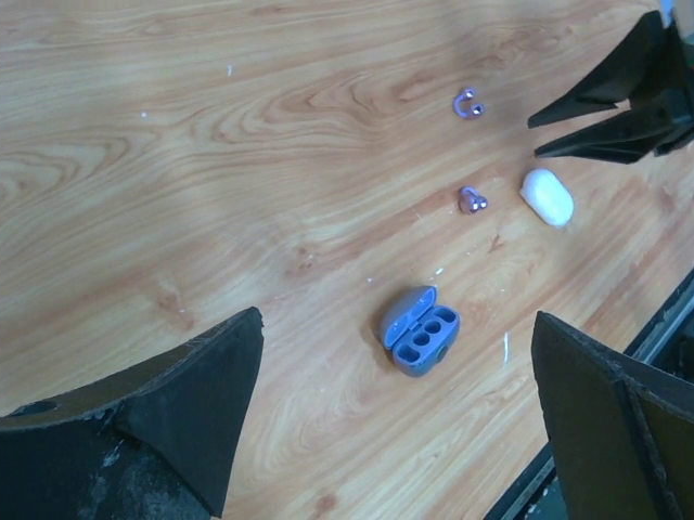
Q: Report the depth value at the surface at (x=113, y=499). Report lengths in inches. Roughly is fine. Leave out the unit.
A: 3
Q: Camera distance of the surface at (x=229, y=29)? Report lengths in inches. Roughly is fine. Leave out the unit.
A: 13
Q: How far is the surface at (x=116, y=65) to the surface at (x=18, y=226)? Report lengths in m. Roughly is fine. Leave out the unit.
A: 0.11
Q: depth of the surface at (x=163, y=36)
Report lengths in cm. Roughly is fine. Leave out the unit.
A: 30
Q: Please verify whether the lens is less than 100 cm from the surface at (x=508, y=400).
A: yes
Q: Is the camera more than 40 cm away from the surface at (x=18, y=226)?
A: no
